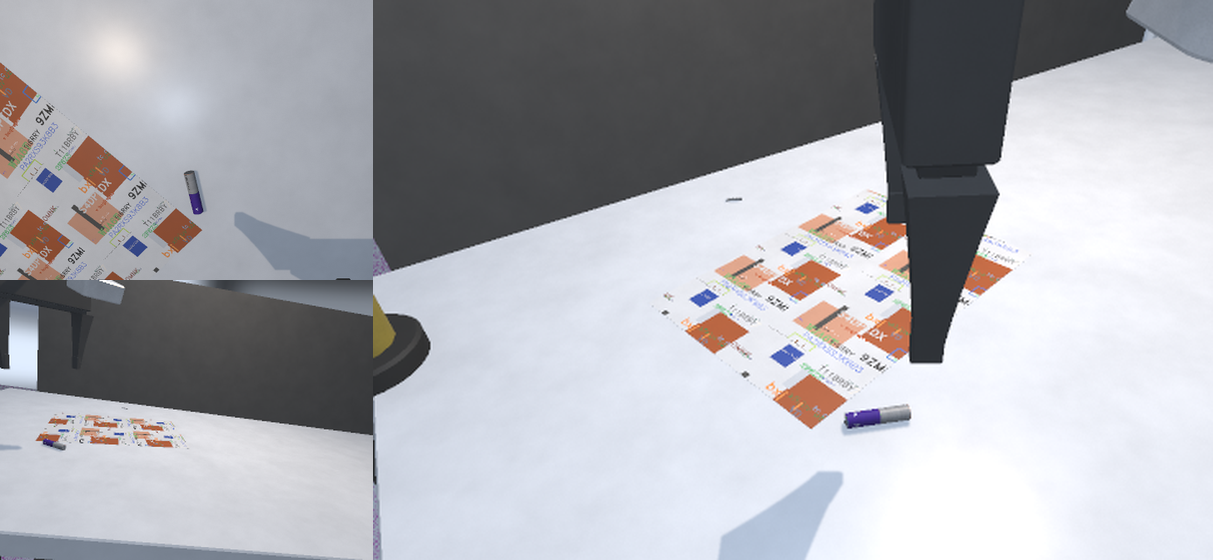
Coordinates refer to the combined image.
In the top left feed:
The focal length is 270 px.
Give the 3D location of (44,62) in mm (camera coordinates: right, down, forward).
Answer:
(-124, -68, 258)

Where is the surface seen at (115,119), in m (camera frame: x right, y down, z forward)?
(-0.065, -0.018, 0.261)

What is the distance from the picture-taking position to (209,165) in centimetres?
25.9

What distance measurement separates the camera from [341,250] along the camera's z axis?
26.1 cm

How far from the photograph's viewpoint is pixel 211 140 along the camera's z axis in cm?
25.3

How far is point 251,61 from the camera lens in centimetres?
23.1

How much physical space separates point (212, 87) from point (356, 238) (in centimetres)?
21.6

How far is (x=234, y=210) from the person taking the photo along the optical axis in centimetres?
26.7

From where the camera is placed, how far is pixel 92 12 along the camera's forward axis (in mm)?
242

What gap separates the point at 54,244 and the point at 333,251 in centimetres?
30.4

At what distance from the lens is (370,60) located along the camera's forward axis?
216 millimetres

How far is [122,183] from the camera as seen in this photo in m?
0.276
